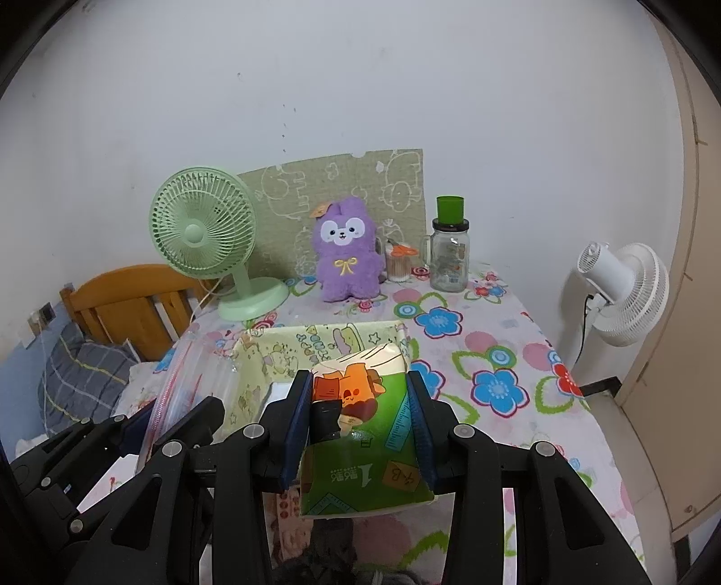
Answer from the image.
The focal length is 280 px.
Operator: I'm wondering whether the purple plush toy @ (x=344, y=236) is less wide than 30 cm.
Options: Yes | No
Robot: Yes
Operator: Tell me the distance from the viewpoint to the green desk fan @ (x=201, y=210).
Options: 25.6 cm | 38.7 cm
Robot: 38.7 cm
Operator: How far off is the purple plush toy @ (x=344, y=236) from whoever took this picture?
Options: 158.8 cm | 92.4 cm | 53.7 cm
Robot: 53.7 cm
